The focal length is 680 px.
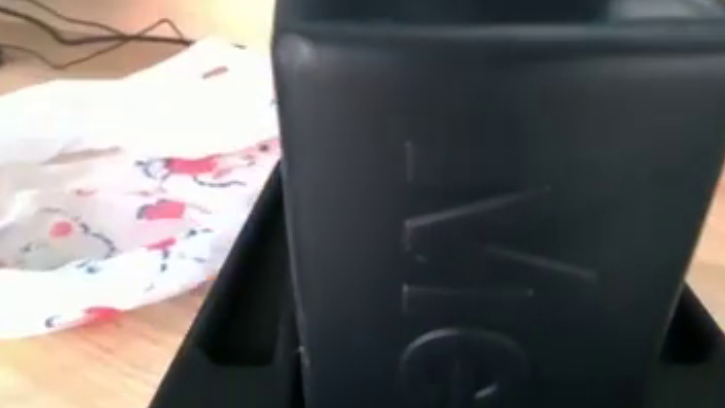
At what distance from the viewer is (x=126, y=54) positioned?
0.709 metres

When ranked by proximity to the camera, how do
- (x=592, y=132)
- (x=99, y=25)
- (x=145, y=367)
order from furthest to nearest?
(x=99, y=25) → (x=145, y=367) → (x=592, y=132)

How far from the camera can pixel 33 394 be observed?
0.297 meters

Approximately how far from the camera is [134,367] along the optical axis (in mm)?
308

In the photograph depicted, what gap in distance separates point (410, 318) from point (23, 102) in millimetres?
471

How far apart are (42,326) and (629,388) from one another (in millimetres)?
301

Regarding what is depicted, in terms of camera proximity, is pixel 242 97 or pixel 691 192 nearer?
pixel 691 192

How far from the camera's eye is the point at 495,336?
0.064 meters

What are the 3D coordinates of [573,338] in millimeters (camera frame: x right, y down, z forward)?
(20, 13, 64)

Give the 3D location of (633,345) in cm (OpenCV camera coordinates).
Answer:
(2.6, 1.4, 6.5)

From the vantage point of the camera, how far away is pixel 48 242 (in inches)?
13.97

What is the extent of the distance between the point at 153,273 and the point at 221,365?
0.256 metres

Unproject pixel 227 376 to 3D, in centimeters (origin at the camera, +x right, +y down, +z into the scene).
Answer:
(-1.5, 2.0, 7.8)

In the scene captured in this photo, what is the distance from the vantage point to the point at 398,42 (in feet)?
0.161

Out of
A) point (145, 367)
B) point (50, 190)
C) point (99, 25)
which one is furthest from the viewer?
point (99, 25)

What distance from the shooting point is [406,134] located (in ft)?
0.172

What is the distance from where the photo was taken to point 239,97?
481 mm

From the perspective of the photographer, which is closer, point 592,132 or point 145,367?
point 592,132

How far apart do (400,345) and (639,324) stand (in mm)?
23

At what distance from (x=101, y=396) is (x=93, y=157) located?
213 millimetres

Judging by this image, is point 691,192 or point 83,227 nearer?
point 691,192

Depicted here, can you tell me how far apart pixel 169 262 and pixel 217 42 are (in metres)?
0.247

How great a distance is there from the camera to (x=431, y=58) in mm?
49
